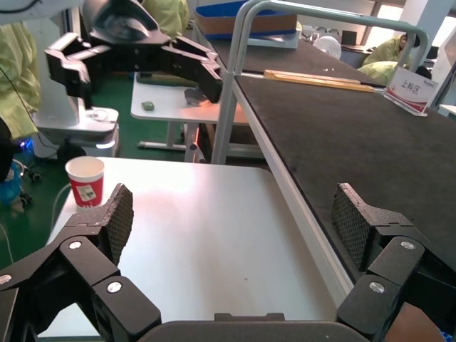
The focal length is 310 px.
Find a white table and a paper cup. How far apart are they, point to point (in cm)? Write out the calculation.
White table: pixel (205, 236), depth ≈ 72.1 cm
Paper cup: pixel (85, 182), depth ≈ 66.0 cm
Difference across the image ≈ 28.3 cm
Depth difference = 72.1 − 66.0 = 6.1 cm
Distance = √(difference across the image² + depth difference²) = √(28.3² + 6.1²) = 28.9 cm
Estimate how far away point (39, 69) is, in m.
1.743
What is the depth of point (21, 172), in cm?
178.9
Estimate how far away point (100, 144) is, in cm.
202.0
